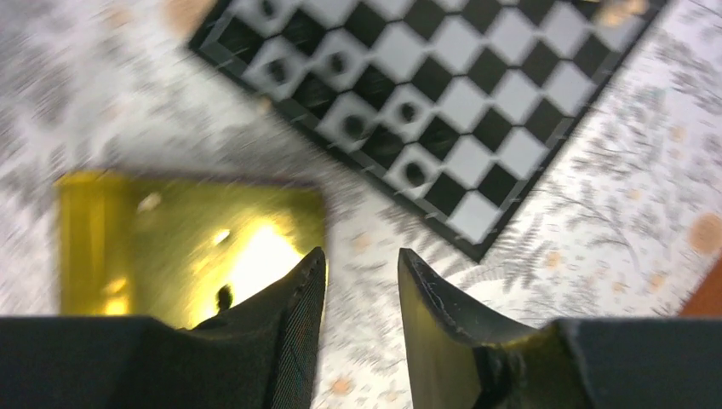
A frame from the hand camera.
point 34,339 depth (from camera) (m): 0.032
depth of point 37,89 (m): 0.260
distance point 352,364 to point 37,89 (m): 0.323
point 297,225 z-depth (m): 0.297
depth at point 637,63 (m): 0.319
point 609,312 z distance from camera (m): 0.355
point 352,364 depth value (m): 0.326
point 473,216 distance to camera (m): 0.303
